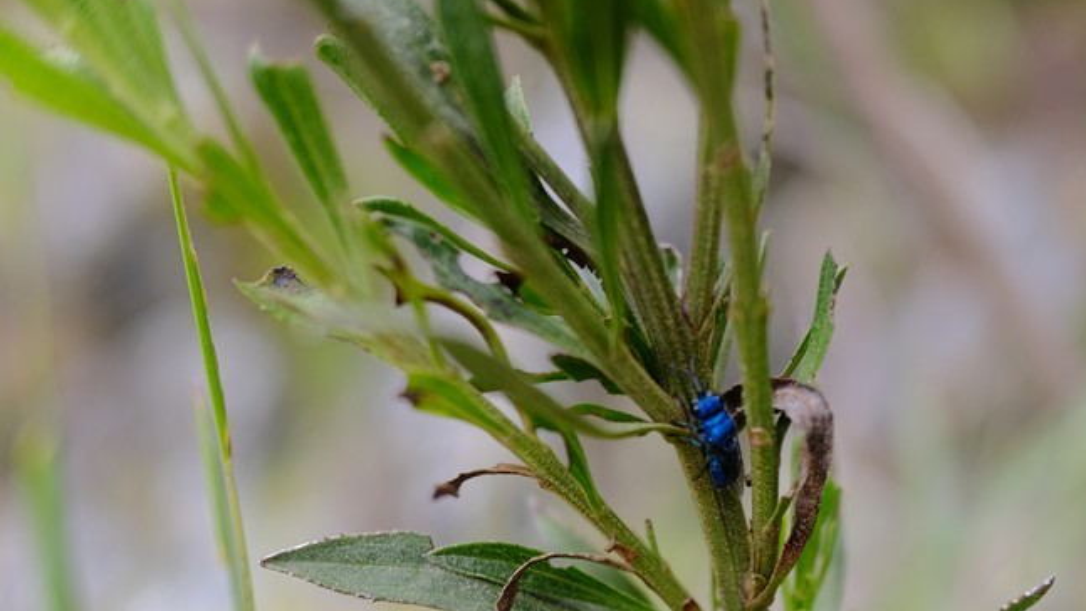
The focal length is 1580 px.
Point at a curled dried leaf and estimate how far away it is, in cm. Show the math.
Pixel: (808, 465)
Edge pixels: (771, 593), (796, 380)
Size in the image = sqrt((796 - 771)^2 + (593 - 380)^2) = 214 px
Real size ≈ 1.6 cm
Depth = focal length * real size / size in the image = 1580 * 1.6 / 214 = 11.8 cm
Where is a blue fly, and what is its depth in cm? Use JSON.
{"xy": [715, 437], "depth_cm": 12.3}
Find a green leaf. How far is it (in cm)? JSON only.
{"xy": [480, 588], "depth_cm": 12.8}
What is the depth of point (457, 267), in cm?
12.8
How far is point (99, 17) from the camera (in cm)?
10.3
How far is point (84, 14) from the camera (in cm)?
10.2
